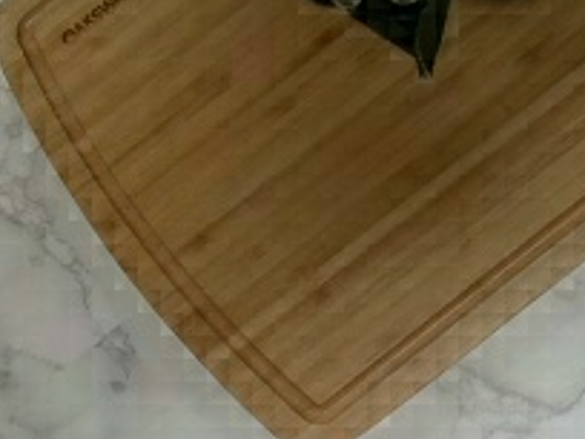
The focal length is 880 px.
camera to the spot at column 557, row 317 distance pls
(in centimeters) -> ~42.5cm
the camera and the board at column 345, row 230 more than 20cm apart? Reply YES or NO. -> YES
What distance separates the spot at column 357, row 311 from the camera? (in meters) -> ~0.432m
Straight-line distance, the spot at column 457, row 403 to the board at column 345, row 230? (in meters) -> ~0.102m
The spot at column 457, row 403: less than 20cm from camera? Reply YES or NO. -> NO
